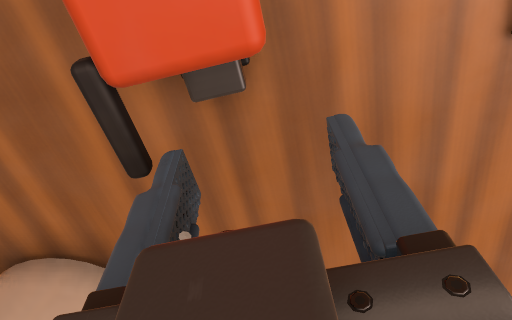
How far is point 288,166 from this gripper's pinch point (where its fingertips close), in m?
0.125

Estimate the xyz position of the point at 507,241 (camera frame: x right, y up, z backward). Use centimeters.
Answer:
(25.5, -8.3, -34.0)

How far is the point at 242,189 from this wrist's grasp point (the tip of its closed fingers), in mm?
137

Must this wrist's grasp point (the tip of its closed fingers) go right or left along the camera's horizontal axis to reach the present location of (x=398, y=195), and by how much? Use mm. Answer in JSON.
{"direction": "right", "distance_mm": 40}

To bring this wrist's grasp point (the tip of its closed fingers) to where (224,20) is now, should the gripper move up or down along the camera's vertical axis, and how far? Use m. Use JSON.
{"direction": "up", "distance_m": 0.050}

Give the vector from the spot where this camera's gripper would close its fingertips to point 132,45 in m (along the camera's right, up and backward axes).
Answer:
(-0.048, 0.042, 0.032)

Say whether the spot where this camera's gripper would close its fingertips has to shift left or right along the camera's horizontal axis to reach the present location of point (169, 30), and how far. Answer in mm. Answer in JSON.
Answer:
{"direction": "left", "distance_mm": 33}

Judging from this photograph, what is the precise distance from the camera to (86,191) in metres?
0.288

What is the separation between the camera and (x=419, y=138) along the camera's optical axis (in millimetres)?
270

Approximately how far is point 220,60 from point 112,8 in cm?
4.2

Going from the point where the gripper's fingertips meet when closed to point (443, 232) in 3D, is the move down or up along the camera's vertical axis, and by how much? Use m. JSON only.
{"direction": "down", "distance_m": 0.019}

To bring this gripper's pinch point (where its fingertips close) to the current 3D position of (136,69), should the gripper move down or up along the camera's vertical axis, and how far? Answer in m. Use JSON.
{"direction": "up", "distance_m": 0.034}

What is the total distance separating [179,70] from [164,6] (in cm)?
2.4

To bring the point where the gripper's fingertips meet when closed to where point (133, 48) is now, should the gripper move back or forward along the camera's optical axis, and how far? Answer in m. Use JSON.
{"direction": "back", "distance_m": 0.032}

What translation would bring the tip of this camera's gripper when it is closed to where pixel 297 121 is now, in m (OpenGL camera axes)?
(0.030, 0.028, -0.099)

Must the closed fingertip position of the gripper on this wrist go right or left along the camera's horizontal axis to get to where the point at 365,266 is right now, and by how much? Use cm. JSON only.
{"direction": "right", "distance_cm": 2.1}

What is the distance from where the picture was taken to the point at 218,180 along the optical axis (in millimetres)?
286

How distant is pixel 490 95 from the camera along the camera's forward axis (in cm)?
25.1

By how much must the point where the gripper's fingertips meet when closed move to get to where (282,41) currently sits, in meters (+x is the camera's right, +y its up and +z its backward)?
(0.016, 0.078, -0.066)

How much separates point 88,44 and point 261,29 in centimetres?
6.5
